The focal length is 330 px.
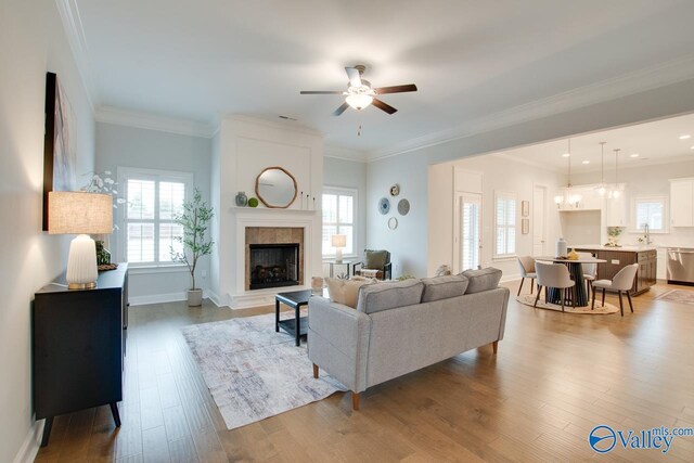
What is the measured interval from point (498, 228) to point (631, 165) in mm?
4379

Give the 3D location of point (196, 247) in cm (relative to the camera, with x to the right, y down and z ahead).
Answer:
(-258, 28, 568)

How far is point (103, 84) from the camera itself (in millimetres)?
4324

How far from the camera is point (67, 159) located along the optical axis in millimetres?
2955

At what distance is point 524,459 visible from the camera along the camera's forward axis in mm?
1950

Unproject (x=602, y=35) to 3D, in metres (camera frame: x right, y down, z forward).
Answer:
(2.41, -1.85, 3.12)

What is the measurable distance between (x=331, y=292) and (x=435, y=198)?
4.54 metres

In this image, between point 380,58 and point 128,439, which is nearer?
point 128,439

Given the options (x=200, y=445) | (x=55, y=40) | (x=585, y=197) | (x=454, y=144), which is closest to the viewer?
(x=200, y=445)

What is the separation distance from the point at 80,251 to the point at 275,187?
12.9 ft

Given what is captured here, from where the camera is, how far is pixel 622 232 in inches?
360

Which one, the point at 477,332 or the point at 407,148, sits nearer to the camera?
the point at 477,332

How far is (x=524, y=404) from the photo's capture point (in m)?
2.55

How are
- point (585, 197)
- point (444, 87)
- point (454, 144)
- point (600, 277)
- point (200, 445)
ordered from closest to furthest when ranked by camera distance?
point (200, 445), point (444, 87), point (454, 144), point (600, 277), point (585, 197)

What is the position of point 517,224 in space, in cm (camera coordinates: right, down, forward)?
(446, -17, 864)

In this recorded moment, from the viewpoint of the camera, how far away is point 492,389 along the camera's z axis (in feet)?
9.17

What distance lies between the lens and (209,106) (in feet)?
16.7

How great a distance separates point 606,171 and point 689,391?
851cm

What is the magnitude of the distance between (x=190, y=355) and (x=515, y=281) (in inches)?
303

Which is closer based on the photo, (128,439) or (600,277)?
(128,439)

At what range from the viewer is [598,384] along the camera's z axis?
2.89 m

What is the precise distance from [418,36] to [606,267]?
6.70 meters

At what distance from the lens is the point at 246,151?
5656 mm
